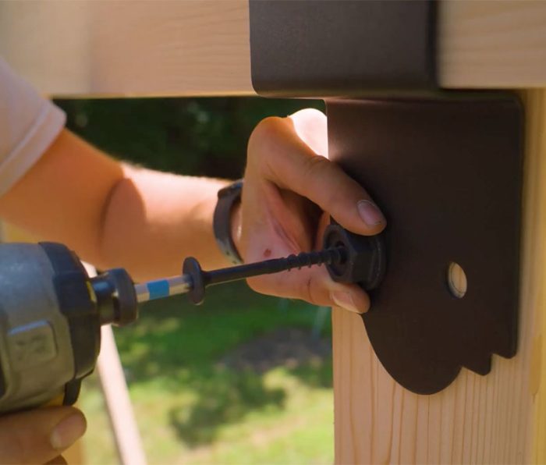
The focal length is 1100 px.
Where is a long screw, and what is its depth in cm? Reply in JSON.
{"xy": [228, 275], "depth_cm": 53.9}
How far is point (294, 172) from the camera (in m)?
0.612
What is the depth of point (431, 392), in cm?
54.3
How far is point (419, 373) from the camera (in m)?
0.546
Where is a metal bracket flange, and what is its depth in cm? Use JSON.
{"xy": [439, 226], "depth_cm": 52.0}
